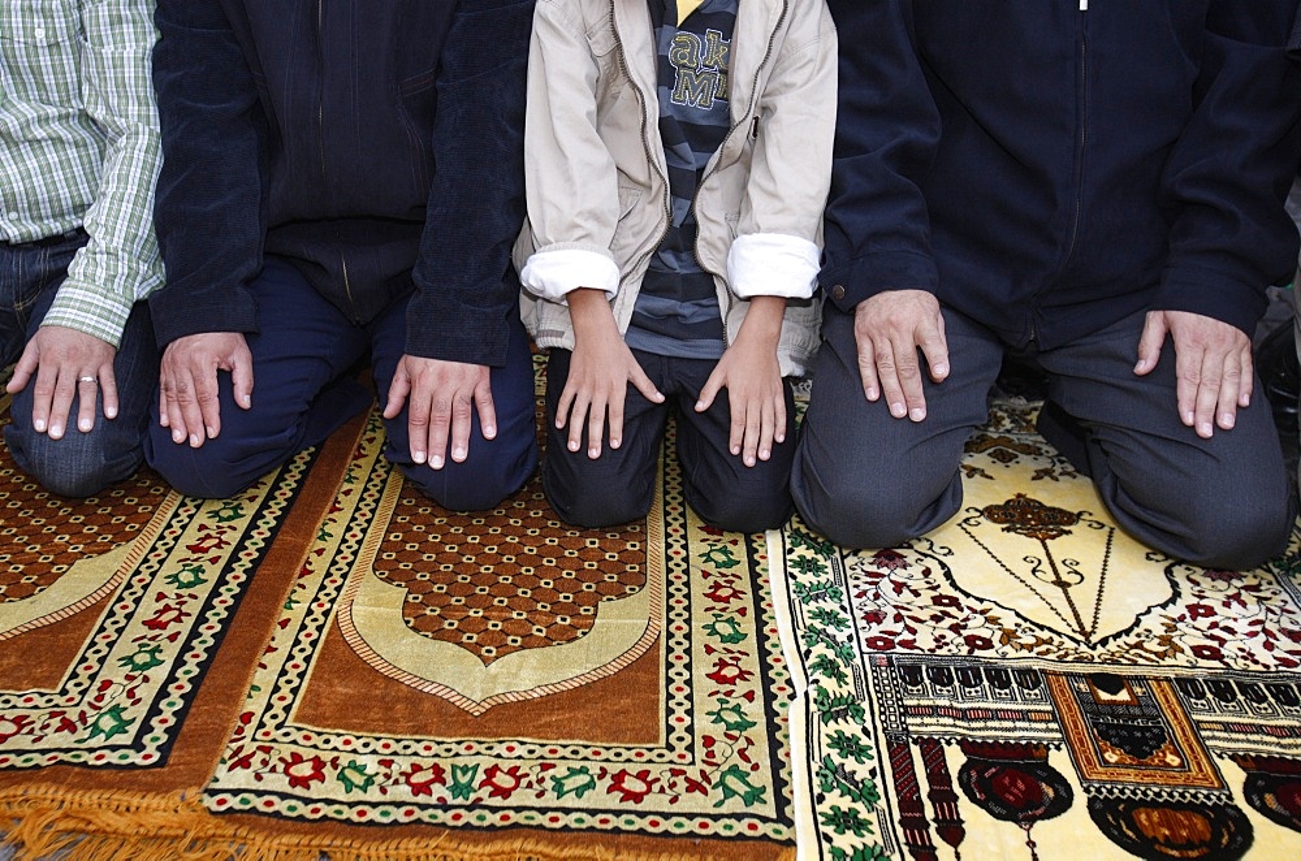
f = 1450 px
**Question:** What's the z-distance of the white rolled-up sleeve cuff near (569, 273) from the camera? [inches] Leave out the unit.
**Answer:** 61.9

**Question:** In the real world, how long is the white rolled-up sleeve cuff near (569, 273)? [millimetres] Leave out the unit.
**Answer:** 107

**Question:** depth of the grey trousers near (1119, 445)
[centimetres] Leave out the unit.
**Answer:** 165.4

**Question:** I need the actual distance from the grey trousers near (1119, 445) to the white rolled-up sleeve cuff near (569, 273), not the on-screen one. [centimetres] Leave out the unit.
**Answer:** 65.4

